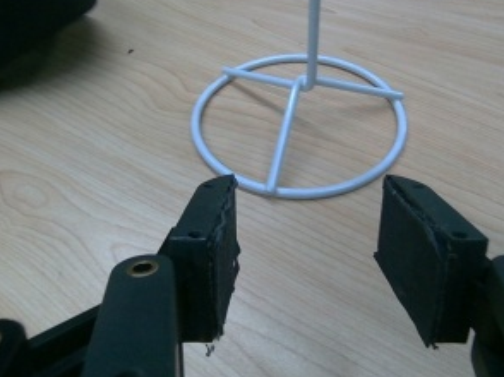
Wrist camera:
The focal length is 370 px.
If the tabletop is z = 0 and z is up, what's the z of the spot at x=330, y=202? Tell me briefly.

It's 0.000 m up.

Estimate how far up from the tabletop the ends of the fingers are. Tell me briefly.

I'd estimate 0.065 m.

